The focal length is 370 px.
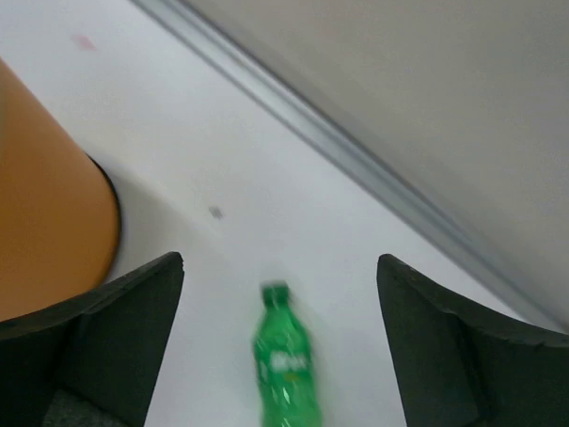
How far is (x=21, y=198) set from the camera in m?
0.207

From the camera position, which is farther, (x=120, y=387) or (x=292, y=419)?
(x=292, y=419)

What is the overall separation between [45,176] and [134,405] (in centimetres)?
18.1

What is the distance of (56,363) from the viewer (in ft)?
0.236

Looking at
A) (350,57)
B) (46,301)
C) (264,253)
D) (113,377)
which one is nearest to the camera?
(113,377)

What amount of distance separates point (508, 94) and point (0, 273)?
38.2cm

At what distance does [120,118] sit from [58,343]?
0.423m

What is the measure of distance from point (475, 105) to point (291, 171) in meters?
0.218

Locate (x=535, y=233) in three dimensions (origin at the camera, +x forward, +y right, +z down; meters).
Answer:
(0.391, 0.272, 0.022)

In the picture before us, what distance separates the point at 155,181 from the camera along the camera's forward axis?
16.93 inches

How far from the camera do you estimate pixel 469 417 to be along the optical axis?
0.069 meters

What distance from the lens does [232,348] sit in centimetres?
39.8

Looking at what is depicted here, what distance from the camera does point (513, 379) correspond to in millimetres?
55

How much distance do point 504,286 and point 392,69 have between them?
0.320 meters

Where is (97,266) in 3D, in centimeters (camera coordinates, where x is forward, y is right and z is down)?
(36.3, -18.3, 5.2)

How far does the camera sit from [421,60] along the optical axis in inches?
12.75

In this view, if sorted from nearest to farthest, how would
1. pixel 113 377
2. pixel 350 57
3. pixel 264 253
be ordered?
1. pixel 113 377
2. pixel 350 57
3. pixel 264 253

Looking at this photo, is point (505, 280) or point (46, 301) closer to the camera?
point (46, 301)

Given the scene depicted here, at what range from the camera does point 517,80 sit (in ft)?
0.909

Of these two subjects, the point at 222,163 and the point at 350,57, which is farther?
the point at 222,163

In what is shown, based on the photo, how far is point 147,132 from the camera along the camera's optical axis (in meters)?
0.444

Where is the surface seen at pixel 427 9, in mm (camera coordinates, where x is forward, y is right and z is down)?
(284, 112, -160)

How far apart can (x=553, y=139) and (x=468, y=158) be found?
0.087 metres
